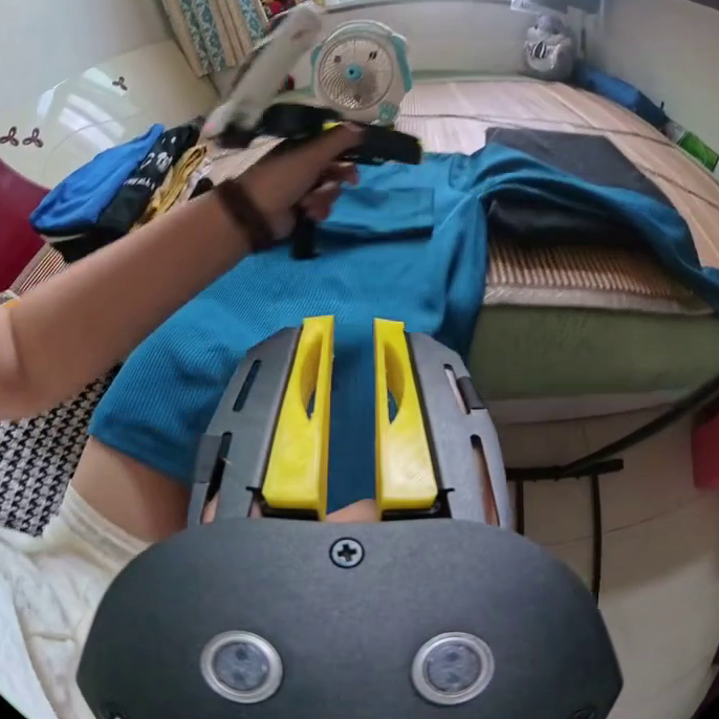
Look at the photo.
The camera's distance to pixel (178,111) comes out to 1068 mm.
The depth of pixel (133,432) is 267 mm.
From the viewpoint of this photo, pixel (270,477) is 66 mm away.
The distance between the lens and pixel (523,451) is 703 mm.
Pixel (210,367) is at a depth of 315 mm.
The camera is separated from pixel (355,89) by 615 mm.
Straight-line distance, pixel (133,432) to pixel (352,114): 925 mm.
From pixel (270,477) to pixel (178,111) it is 1979 mm.
